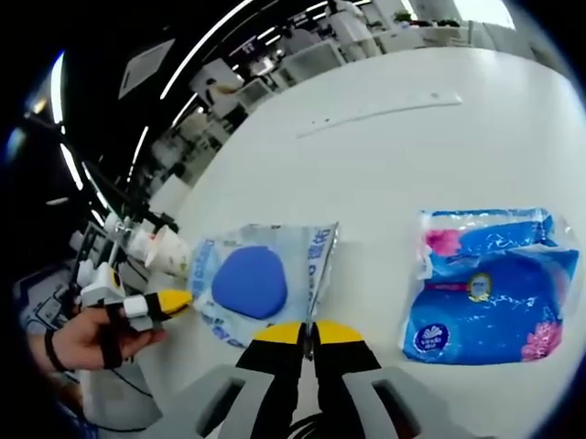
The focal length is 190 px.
- Check whether the distance from the camera to the spot at pixel [178, 273] is below 100 mm.
- no
- Check whether the distance from the camera to the spot at pixel [414, 153] is below 100 mm.
- no
- Check whether the distance from the camera to the spot at pixel [326, 78] is below 300 mm.
- no
- Check whether the distance from the camera to the spot at pixel [199, 121] is below 1000 mm.
- no
